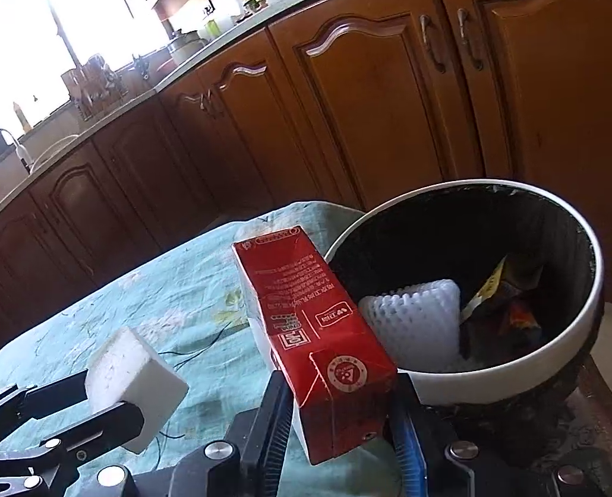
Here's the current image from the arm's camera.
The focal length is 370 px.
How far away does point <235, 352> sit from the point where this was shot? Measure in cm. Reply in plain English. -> Depth: 27.2 cm.
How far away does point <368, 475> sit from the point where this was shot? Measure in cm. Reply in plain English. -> Depth: 16.2 cm.
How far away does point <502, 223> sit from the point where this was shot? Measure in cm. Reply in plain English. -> Depth: 28.2 cm.
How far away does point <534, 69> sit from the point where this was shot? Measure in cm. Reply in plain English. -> Depth: 44.2 cm.
